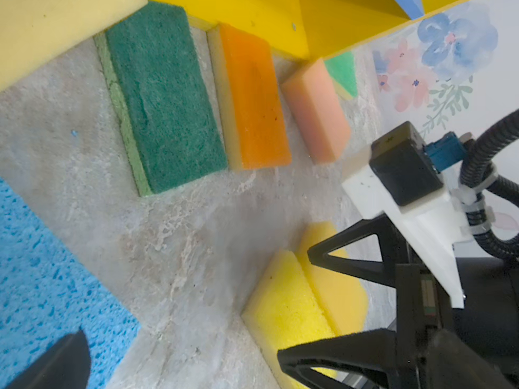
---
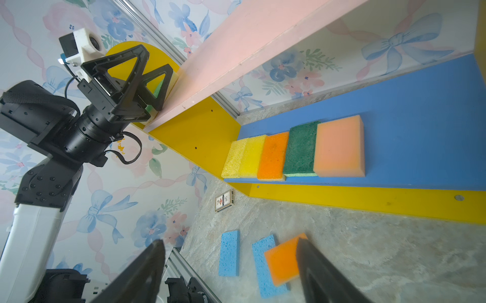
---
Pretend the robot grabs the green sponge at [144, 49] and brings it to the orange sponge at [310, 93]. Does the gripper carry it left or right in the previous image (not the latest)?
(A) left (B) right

(B)

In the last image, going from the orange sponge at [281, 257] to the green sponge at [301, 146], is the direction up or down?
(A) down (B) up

(B)

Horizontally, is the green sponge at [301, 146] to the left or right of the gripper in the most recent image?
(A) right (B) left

(A)

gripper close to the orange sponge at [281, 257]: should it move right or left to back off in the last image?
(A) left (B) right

(A)

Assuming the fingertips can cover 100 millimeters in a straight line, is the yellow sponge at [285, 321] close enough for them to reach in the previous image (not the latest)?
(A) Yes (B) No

(B)

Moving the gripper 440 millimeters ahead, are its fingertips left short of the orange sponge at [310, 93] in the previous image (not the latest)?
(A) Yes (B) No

(B)

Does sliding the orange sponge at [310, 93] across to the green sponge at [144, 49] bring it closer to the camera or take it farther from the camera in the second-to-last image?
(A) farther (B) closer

(B)

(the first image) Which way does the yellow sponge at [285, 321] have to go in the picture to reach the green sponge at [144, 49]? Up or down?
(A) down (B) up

(B)

